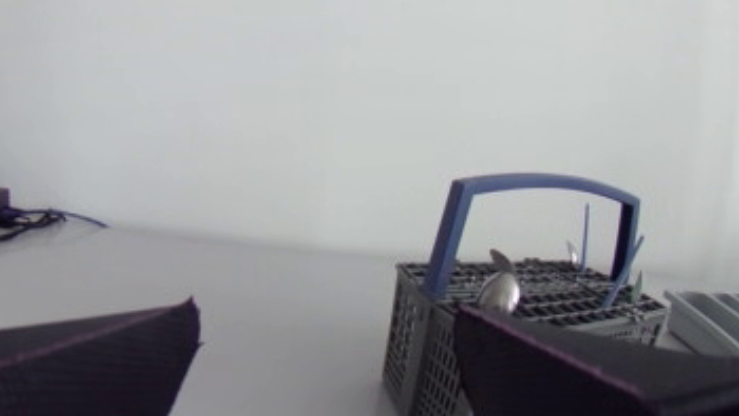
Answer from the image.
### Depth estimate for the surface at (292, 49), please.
Looks like 73.9 centimeters.

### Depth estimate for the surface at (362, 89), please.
Looks like 76.8 centimeters.

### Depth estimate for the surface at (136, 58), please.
Looks like 70.5 centimeters.

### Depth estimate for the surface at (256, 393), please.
Looks like 38.8 centimeters.

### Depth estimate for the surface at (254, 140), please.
Looks like 76.3 centimeters.

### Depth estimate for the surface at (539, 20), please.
Looks like 77.7 centimeters.

